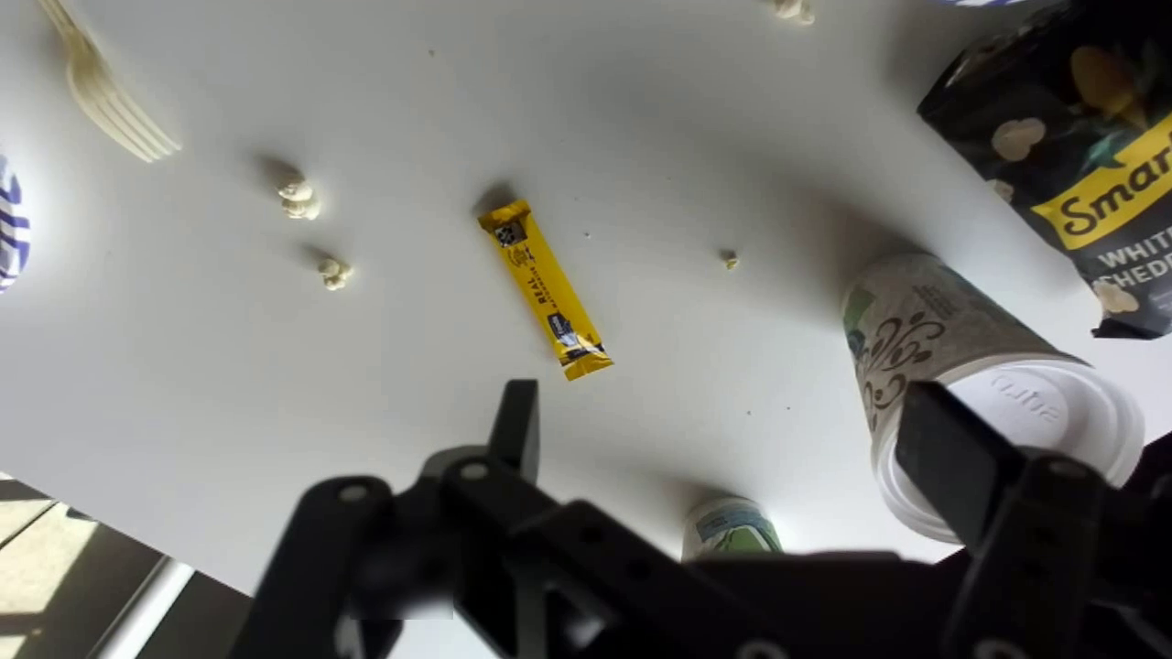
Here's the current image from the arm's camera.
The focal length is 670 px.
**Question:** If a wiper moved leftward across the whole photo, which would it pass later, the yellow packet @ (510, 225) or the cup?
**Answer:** the yellow packet

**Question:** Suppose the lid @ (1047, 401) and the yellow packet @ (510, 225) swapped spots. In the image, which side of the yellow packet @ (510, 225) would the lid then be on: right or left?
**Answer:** left

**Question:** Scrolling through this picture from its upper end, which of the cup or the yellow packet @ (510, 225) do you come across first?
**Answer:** the yellow packet

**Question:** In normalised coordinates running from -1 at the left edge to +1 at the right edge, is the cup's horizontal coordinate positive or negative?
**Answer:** positive

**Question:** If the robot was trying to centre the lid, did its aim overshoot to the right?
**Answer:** no

